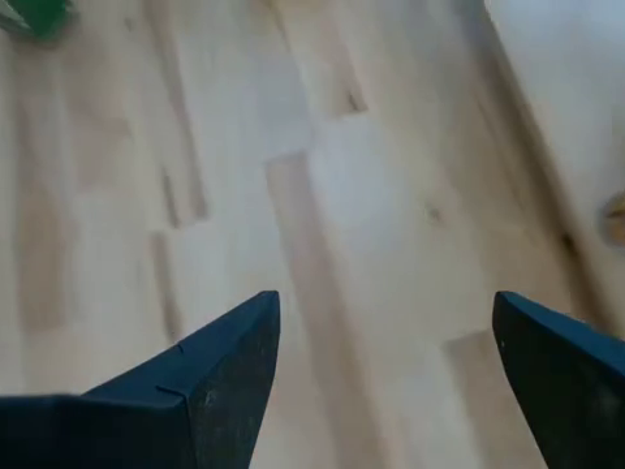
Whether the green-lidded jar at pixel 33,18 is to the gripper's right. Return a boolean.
False
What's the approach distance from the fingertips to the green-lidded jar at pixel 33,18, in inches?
9.3 in
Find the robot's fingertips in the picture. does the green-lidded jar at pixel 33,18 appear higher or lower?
Higher
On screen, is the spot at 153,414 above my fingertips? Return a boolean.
False
